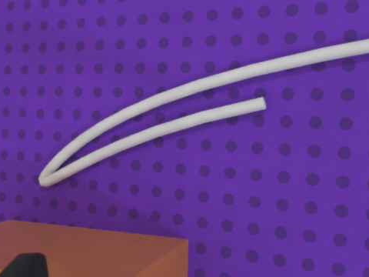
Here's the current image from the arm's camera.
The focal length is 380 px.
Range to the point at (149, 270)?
Roughly 16.0 centimeters.
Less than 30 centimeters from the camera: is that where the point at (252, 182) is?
yes
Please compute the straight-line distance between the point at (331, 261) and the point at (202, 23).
I get 13.6 centimeters.
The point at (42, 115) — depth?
23.9 centimeters, roughly.
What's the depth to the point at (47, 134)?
Looks like 23.7 centimeters.
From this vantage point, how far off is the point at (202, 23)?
I'd say 20.1 centimeters.
